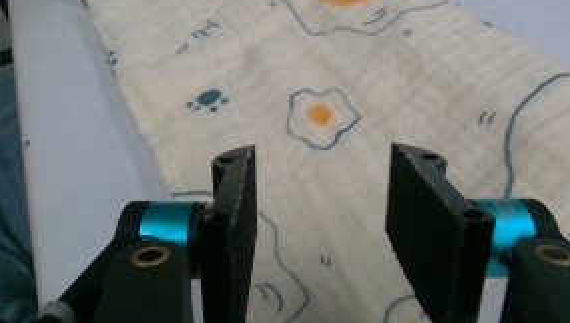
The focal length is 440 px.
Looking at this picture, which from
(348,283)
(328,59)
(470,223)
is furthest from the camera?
(328,59)

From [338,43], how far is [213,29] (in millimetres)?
65

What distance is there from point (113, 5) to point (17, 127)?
12.6 centimetres

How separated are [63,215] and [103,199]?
0.054 feet

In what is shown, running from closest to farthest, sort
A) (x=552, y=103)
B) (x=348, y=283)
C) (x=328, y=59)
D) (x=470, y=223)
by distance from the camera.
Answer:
1. (x=470, y=223)
2. (x=348, y=283)
3. (x=552, y=103)
4. (x=328, y=59)

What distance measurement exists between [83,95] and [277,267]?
0.13m

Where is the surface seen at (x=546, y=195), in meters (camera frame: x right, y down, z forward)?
(0.081, 0.011, 0.136)

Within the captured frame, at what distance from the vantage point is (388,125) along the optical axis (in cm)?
16.3

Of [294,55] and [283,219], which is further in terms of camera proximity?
[294,55]

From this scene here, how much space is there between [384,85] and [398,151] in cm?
8.4

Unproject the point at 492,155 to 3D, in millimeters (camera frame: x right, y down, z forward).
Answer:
(70, -2, 148)

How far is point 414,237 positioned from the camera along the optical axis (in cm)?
8.8

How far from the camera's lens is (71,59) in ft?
0.74

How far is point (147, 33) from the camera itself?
0.23m

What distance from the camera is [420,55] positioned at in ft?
0.59

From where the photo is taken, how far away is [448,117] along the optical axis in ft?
0.53

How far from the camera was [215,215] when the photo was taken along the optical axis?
7.5 centimetres

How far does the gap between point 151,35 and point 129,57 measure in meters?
0.02

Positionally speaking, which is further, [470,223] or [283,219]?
[283,219]

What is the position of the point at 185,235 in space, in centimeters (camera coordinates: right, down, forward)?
(-1.8, 1.3, 7.7)

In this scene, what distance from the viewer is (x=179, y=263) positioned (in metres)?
0.07

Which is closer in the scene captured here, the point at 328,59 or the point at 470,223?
the point at 470,223

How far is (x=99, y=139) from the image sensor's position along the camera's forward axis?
18.6cm
